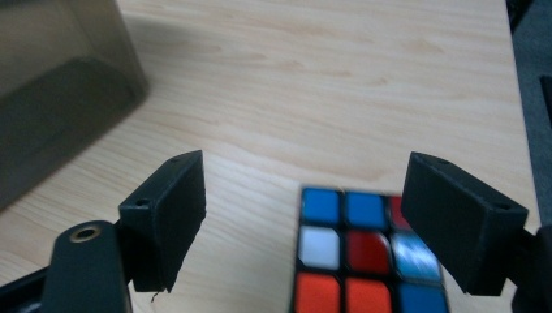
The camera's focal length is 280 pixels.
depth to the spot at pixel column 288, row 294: 6.1 inches
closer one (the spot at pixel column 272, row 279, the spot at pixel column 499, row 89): the spot at pixel column 272, row 279
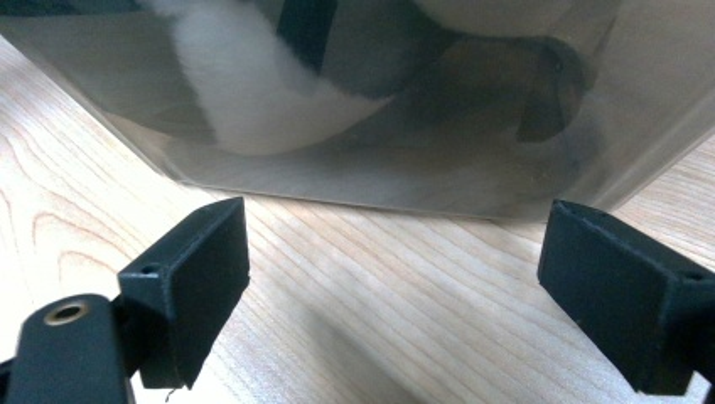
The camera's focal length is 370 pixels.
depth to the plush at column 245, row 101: 3.2 inches
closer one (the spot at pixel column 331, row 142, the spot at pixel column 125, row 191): the spot at pixel column 331, row 142
